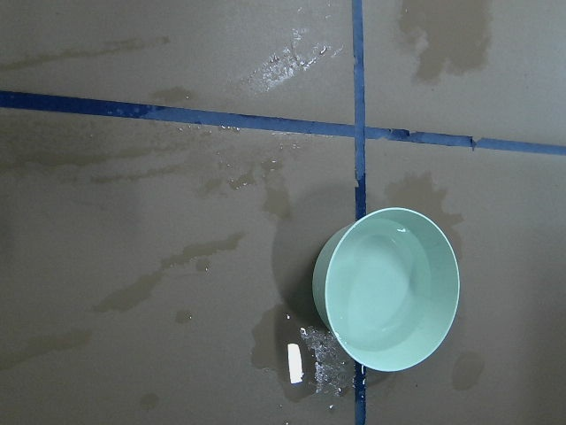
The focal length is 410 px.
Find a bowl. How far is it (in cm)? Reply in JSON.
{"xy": [386, 279], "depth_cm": 34.1}
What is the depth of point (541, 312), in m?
0.421
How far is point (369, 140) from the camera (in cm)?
34.8
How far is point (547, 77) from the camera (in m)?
0.431
